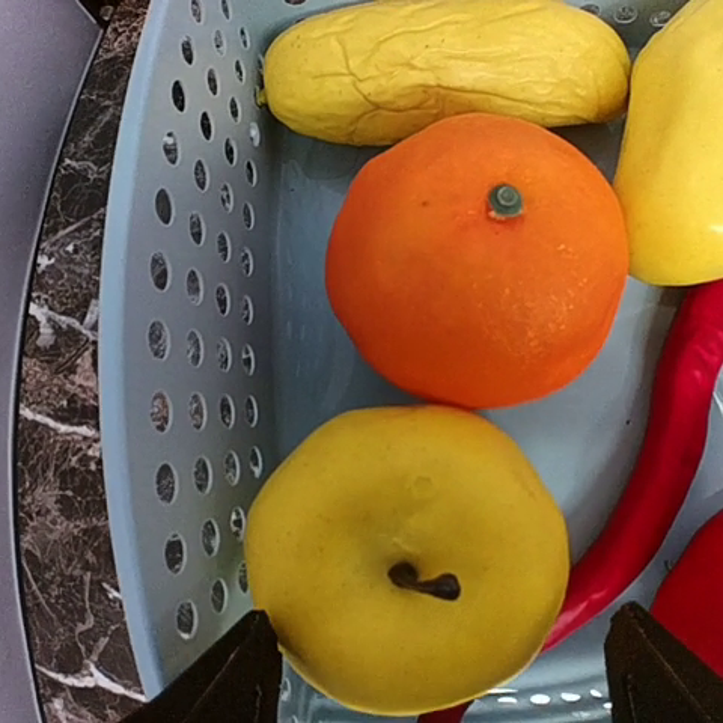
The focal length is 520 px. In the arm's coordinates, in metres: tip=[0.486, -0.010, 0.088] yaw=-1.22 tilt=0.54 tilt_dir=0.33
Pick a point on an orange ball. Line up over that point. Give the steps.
Orange ball: pixel (478, 262)
Going straight down, the gripper lands at: (445, 637)
Gap right in the picture: about 0.008 m
Gap up in the picture: about 0.075 m
Picture right, in the arm's axes = (cos(yaw), sin(yaw)) = (cos(-1.22), sin(-1.22)) = (0.344, -0.939)
Picture up, in the arm's axes = (-sin(yaw), cos(yaw)) = (0.939, 0.344)
Move = gap right * picture right + gap up * picture up = 0.008 * (0.344, -0.939) + 0.075 * (0.939, 0.344) = (0.073, 0.018) m
Target = tip + move = (0.486, -0.010) + (0.073, 0.018) = (0.559, 0.008) m
Distance to move = sqrt(0.073^2 + 0.018^2) = 0.075 m
Already lined up (within 0.02 m)? 0.075 >= 0.02, so no
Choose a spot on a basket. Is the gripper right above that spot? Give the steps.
Basket: pixel (229, 360)
Going straight down, the gripper lands at: (445, 637)
Gap right in the picture: about -0.058 m
Gap up in the picture: about 0.062 m
Picture right, in the arm's axes = (cos(yaw), sin(yaw)) = (cos(-1.22), sin(-1.22)) = (0.344, -0.939)
Picture up, in the arm's axes = (-sin(yaw), cos(yaw)) = (0.939, 0.344)
Move = gap right * picture right + gap up * picture up = -0.058 * (0.344, -0.939) + 0.062 * (0.939, 0.344) = (0.038, 0.076) m
Target = tip + move = (0.486, -0.010) + (0.038, 0.076) = (0.524, 0.066) m
Distance to move = sqrt(0.038^2 + 0.076^2) = 0.085 m
Lined up (within 0.02 m)? 0.085 >= 0.02, so no
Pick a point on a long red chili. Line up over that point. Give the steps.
Long red chili: pixel (702, 335)
Going straight down, the gripper lands at: (445, 637)
Gap right in the picture: about 0.082 m
Gap up in the picture: about 0.068 m
Picture right, in the arm's axes = (cos(yaw), sin(yaw)) = (cos(-1.22), sin(-1.22)) = (0.344, -0.939)
Picture up, in the arm's axes = (-sin(yaw), cos(yaw)) = (0.939, 0.344)
Move = gap right * picture right + gap up * picture up = 0.082 * (0.344, -0.939) + 0.068 * (0.939, 0.344) = (0.092, -0.054) m
Target = tip + move = (0.486, -0.010) + (0.092, -0.054) = (0.578, -0.064) m
Distance to move = sqrt(0.092^2 + (-0.054)^2) = 0.107 m
Already lined up (within 0.02 m)? 0.107 >= 0.02, so no
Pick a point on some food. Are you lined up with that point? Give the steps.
Food: pixel (407, 549)
Going straight down, the gripper lands at: (445, 637)
Gap right in the picture: about -0.007 m
Gap up in the picture: about 0.019 m
Picture right, in the arm's axes = (cos(yaw), sin(yaw)) = (cos(-1.22), sin(-1.22)) = (0.344, -0.939)
Picture up, in the arm's axes = (-sin(yaw), cos(yaw)) = (0.939, 0.344)
Move = gap right * picture right + gap up * picture up = -0.007 * (0.344, -0.939) + 0.019 * (0.939, 0.344) = (0.015, 0.013) m
Target = tip + move = (0.486, -0.010) + (0.015, 0.013) = (0.501, 0.003) m
Distance to move = sqrt(0.015^2 + 0.013^2) = 0.01985 m
Lined up (within 0.02 m)? 0.01985 < 0.02, so yes
